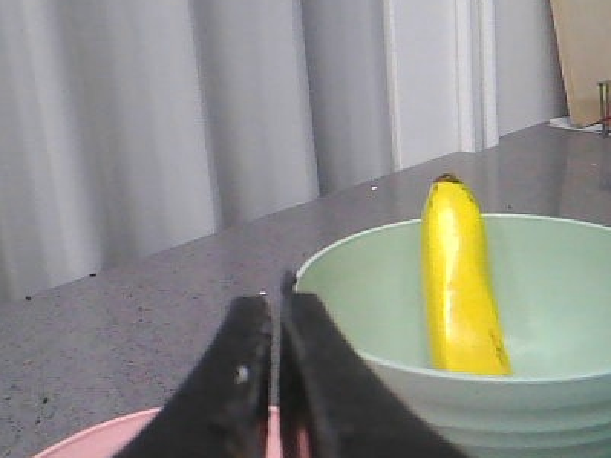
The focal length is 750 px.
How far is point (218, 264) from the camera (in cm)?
71.1
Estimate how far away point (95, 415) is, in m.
0.48
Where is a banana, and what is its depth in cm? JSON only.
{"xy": [460, 304], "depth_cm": 41.7}
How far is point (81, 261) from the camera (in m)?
0.72
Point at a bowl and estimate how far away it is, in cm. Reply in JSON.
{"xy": [607, 311], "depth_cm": 41.9}
